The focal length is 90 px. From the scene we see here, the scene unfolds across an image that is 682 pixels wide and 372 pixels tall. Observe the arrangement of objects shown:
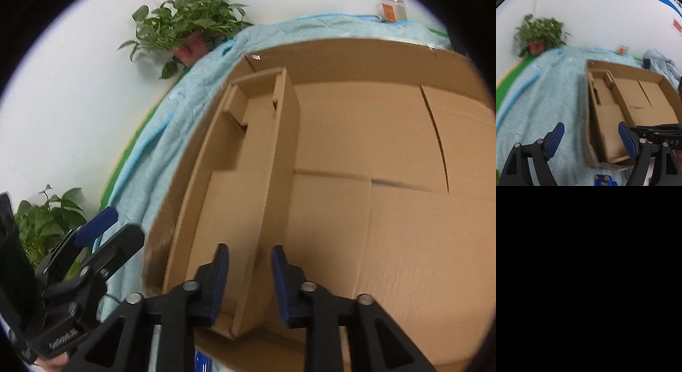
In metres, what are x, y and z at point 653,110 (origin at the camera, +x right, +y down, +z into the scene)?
(0.241, 0.062, 0.260)

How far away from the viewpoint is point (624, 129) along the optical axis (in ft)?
0.284

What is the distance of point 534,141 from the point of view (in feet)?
0.514

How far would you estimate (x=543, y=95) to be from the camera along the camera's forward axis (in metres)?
0.260

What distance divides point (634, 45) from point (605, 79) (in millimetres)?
753

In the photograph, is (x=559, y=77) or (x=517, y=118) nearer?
(x=517, y=118)

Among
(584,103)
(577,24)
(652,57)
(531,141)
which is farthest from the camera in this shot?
(577,24)

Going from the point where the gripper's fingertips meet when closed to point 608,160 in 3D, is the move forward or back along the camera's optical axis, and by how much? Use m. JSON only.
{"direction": "back", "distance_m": 0.026}

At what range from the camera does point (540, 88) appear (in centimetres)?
25.6

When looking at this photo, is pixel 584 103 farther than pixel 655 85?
No

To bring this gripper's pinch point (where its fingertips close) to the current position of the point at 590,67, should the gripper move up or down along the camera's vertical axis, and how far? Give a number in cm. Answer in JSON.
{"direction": "up", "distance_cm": 14.1}

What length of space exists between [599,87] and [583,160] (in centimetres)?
19.9

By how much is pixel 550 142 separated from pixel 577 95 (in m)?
0.218

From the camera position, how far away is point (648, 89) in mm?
346

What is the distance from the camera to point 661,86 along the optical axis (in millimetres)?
384

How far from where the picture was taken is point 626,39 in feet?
2.262

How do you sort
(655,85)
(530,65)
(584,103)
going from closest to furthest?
1. (584,103)
2. (530,65)
3. (655,85)

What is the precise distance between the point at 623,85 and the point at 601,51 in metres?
0.447

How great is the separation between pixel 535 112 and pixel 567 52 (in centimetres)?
45.8

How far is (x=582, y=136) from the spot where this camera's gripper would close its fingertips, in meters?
0.082

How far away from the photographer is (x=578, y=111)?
0.236m

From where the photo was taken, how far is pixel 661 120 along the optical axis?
22.8 cm

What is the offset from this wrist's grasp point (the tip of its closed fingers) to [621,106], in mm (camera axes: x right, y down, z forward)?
(78, -11, 77)

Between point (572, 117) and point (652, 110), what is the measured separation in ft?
0.929

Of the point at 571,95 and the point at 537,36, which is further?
the point at 537,36

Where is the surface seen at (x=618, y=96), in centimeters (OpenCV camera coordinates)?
(7.9, 1.0, 22.7)

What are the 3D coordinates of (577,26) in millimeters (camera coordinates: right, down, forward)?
(-101, -580, 604)
